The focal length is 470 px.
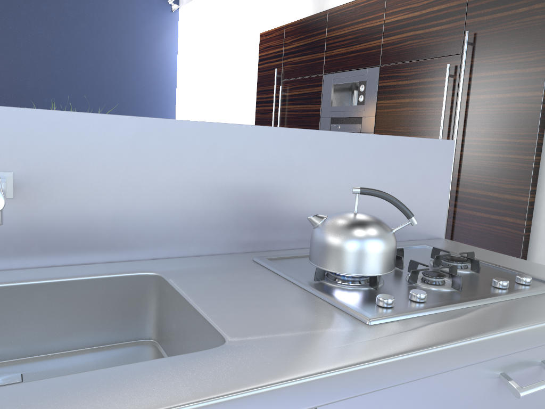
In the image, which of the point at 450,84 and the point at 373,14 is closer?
the point at 450,84

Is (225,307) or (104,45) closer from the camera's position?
(225,307)

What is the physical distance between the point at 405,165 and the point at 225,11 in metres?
5.69

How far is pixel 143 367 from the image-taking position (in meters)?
0.72

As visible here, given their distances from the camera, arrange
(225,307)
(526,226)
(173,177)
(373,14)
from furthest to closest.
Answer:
1. (373,14)
2. (526,226)
3. (173,177)
4. (225,307)

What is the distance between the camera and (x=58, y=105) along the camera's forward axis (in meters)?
6.88

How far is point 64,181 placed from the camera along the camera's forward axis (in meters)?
1.18

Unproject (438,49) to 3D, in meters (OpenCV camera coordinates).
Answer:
(1.17, -1.10, 3.33)

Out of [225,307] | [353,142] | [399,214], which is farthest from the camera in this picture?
[399,214]

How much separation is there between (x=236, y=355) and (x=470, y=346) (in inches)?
18.0

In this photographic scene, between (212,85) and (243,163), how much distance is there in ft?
19.8

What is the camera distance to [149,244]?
131 centimetres

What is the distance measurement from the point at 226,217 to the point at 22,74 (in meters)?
6.45

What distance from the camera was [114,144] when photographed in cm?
123

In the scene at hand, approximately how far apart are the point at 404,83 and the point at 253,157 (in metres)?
2.56

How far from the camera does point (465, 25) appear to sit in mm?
3144

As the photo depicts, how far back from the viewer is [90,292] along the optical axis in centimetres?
115

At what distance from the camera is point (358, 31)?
4.08 m

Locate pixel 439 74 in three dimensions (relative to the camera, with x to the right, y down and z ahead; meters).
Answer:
(1.18, -0.91, 3.33)

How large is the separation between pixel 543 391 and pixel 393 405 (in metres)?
0.49

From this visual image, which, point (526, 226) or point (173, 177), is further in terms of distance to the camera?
point (526, 226)

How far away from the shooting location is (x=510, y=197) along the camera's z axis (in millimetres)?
2872

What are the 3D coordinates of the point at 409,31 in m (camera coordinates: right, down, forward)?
(1.03, -1.31, 3.57)
